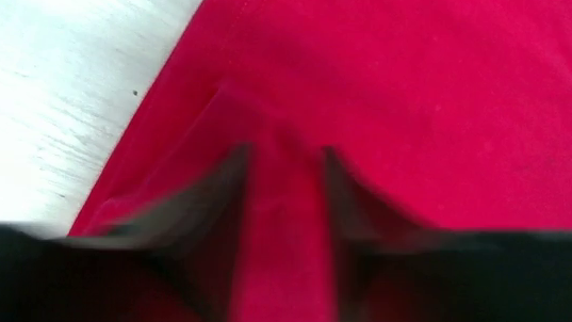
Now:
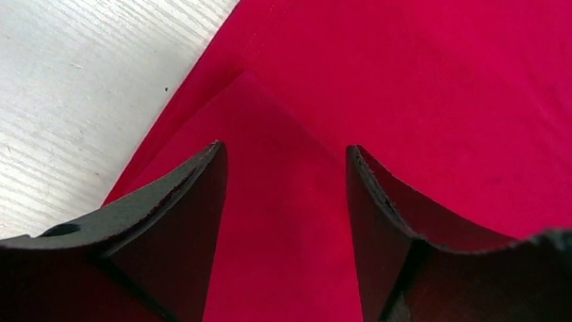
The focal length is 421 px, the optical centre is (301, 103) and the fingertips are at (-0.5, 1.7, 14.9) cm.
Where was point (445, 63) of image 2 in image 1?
[465, 39]
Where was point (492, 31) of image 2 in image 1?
out of view
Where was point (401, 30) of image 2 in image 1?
[412, 3]
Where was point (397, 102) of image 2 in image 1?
[408, 90]
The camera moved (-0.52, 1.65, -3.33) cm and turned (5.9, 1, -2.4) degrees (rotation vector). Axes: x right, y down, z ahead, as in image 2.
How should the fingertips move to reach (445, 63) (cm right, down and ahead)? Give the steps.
Match in image 1: (465, 39)
Lens distortion: small
Without the rotation = (465, 39) rotated by (-5.9, -1, 2.4) degrees = (457, 90)
Disparity in y = 90 - 63 = 27 px
Pixels from centre = 90 - 103 = -13 px
Depth = (focal length * move down - pixels from centre * move ahead) / disparity = (421 * 1.65 - (-13) * (-3.33)) / 27 = (694.65 - 43.29) / 27 = 651.36 / 27 = 24.1 cm
Right of the camera = (x - centre x) * depth / focal length = (445 - 301) * 24.1 / 421 = 8.2 cm
Down from the camera = (y - centre y) * depth / focal length = (63 - 103) * 24.1 / 421 = -2.3 cm
Offset = (right, down, depth) - fingertips = (8.2, -2.3, 24.1) - (-0.5, 1.7, 14.9) = (8.7, -4.0, 9.2) cm
Would the fingertips close on that exact spot? no
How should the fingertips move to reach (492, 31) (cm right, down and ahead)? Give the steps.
Match in image 1: out of view, so can't triangulate
Estimated depth: about 25.1 cm
Right of the camera: about 11.5 cm
Down from the camera: about -4.4 cm
Offset = (right, down, depth) - fingertips = (11.5, -4.4, 25.1) - (-0.5, 1.7, 14.9) = (12.0, -6.1, 10.2) cm
Would the fingertips close on that exact spot? no
